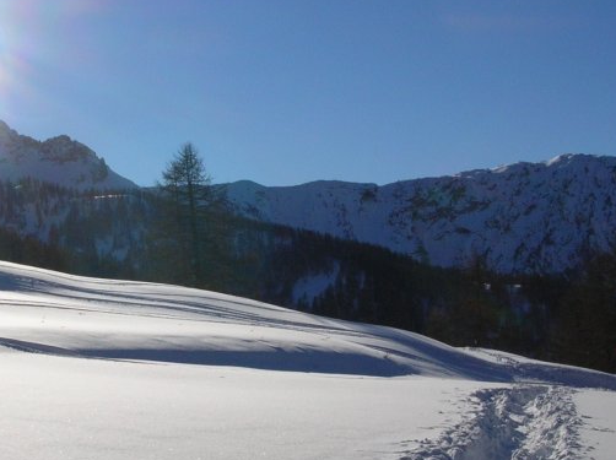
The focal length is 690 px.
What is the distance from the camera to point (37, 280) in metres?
21.8

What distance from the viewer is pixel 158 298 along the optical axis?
2177 centimetres

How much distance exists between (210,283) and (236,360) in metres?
24.8

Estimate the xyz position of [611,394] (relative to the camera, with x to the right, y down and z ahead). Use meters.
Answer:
(6.10, 3.41, 14.84)

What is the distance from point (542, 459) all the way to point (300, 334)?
11671mm

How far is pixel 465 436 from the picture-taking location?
704 cm

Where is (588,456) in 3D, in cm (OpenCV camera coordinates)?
(254, 211, 663)

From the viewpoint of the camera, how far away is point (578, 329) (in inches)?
1775

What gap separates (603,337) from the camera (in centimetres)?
4188

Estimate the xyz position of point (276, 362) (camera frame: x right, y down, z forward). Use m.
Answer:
(-0.67, 2.74, 14.01)

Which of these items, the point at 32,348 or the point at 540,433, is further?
the point at 32,348

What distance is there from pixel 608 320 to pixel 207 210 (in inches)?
933

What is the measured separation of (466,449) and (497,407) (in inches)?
159

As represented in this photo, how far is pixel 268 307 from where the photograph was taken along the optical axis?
82.1ft

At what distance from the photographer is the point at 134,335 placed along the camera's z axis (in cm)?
1297

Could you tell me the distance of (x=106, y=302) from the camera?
63.7 ft

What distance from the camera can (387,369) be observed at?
16211 mm

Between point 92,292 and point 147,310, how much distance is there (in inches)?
139

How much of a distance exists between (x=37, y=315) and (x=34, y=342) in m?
3.98
